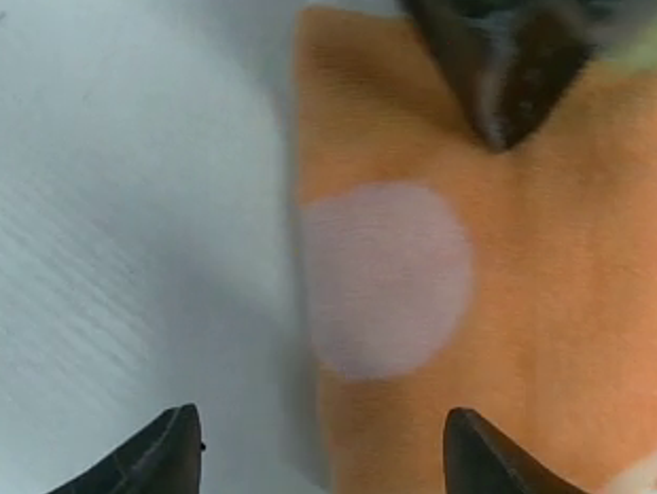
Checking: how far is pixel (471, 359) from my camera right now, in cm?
Approx. 18 cm.

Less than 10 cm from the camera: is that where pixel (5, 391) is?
Nope.

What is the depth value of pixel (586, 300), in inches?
Approx. 7 in.

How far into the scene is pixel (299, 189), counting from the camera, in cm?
Approx. 19 cm.

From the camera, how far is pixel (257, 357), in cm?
Approx. 20 cm.

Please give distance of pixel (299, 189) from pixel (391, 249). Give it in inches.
Approx. 1 in.

